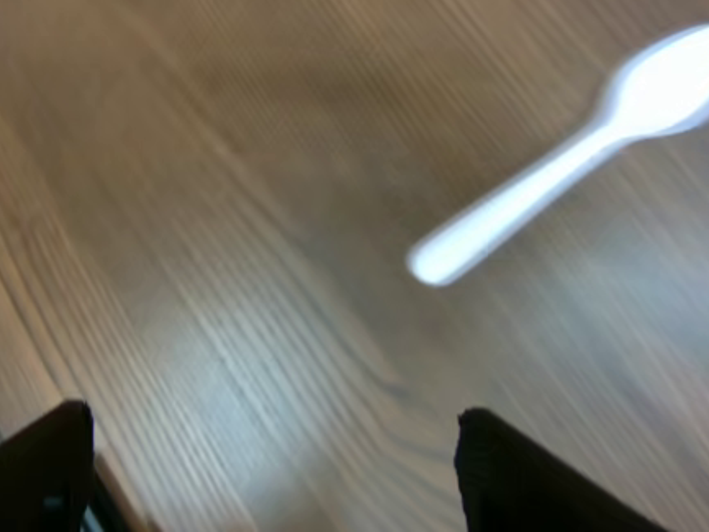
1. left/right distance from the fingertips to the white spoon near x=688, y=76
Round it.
I'd say 0.17 metres right.
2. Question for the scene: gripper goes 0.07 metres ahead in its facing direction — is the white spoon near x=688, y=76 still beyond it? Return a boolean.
True
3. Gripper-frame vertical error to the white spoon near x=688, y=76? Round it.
Nudge it 0.04 metres up.
